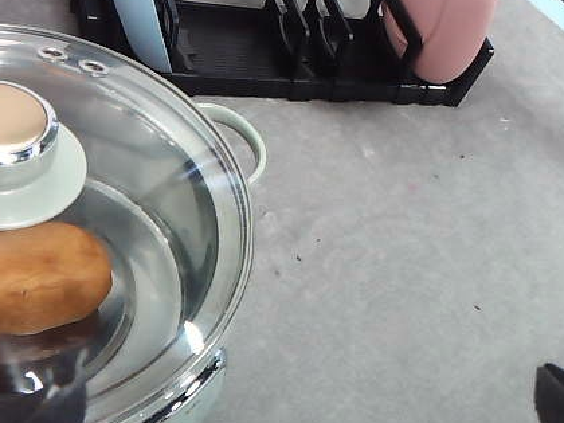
Of pixel (301, 54) and pixel (185, 347), the one in front from the camera's view is pixel (185, 347).
Of pixel (39, 394) and pixel (497, 271), the one in front from the camera's view is pixel (39, 394).
Of pixel (492, 137) and pixel (101, 71), the one in front from the camera's view is pixel (101, 71).
The camera depth at pixel (478, 379) is 484mm.
